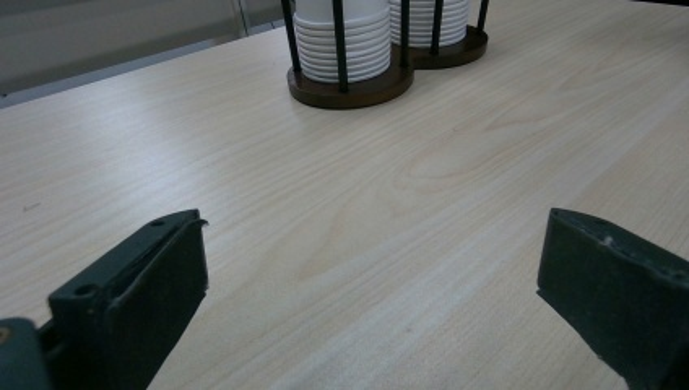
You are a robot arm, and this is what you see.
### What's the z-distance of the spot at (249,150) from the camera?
23.0cm

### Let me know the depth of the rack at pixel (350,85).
26.5cm

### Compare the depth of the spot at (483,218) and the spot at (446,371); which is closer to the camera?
The spot at (446,371)

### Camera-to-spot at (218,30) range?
134.2cm

